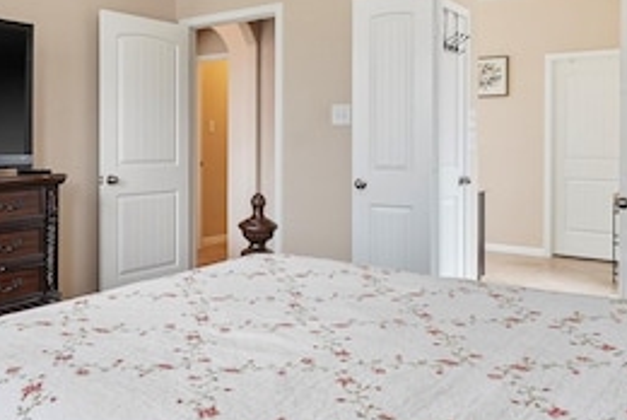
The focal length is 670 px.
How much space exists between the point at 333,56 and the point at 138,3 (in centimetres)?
142

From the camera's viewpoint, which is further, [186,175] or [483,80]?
[483,80]

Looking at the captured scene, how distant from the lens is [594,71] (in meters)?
6.69

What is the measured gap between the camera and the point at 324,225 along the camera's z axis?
13.8 ft

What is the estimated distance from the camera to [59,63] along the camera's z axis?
3.84 meters

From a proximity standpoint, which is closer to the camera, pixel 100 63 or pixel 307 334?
pixel 307 334

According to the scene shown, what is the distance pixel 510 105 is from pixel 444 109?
3.54 metres

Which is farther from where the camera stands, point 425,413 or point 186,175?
point 186,175

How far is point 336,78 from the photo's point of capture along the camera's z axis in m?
4.10

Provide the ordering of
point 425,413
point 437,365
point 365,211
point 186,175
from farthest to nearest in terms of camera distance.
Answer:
point 186,175
point 365,211
point 437,365
point 425,413

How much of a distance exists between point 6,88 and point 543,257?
542cm

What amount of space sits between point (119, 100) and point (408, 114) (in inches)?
68.7

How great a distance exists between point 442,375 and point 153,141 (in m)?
3.36

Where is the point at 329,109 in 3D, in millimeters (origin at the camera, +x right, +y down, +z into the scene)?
(73, -630, 4142)

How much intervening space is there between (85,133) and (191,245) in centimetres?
109

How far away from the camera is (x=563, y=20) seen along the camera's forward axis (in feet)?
22.2

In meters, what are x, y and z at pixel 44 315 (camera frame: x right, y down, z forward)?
(-0.62, 0.24, 1.49)

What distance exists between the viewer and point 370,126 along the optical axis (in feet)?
12.5

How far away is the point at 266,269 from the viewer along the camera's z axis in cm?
209

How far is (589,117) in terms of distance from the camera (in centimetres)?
676

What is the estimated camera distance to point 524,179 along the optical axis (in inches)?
280

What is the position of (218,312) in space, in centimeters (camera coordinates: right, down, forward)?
(-23, 24, 159)

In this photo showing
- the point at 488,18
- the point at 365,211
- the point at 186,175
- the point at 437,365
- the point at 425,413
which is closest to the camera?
the point at 425,413
